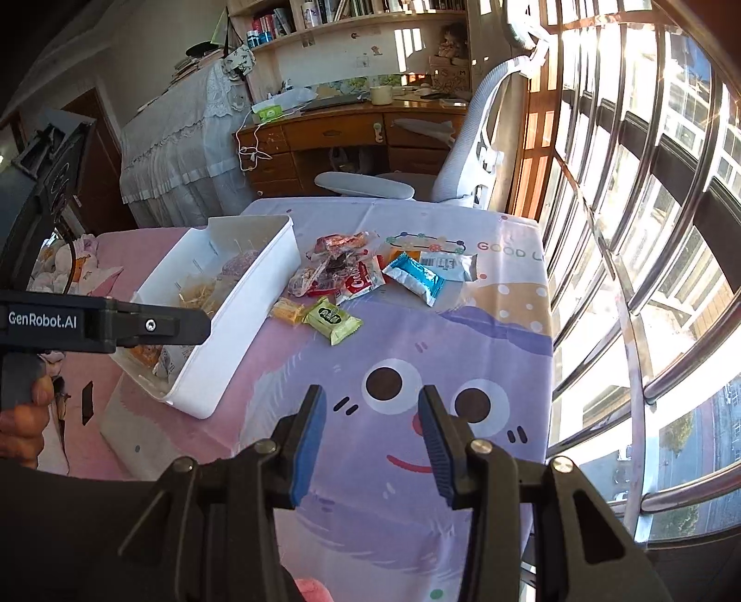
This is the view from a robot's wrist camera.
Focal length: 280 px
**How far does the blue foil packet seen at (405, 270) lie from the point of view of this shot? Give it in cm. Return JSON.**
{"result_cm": 36.7}

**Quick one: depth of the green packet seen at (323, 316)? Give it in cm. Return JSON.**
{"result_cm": 36.3}

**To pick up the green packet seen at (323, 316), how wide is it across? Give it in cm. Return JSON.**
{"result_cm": 4.1}

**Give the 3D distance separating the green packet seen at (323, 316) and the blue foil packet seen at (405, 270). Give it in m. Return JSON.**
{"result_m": 0.123}

